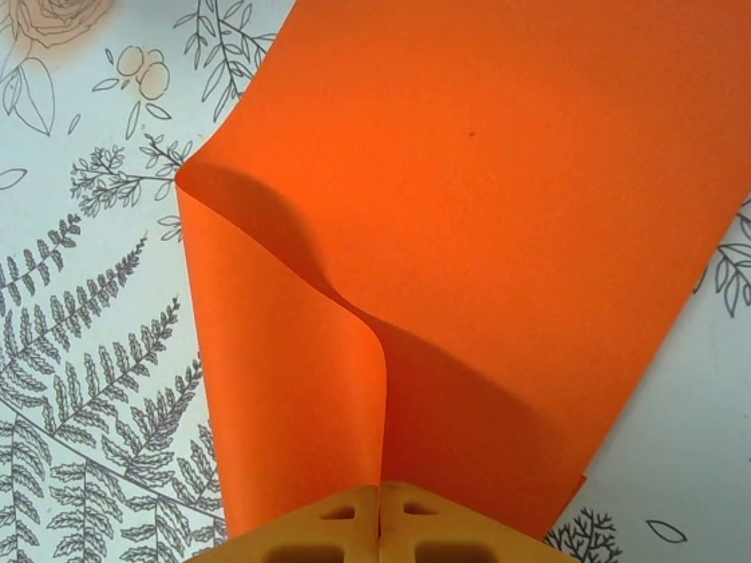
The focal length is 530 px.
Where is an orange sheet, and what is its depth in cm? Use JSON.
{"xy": [459, 206], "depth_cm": 9.8}
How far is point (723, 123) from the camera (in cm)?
8.5
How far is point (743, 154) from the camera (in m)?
0.08
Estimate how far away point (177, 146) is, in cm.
12.3
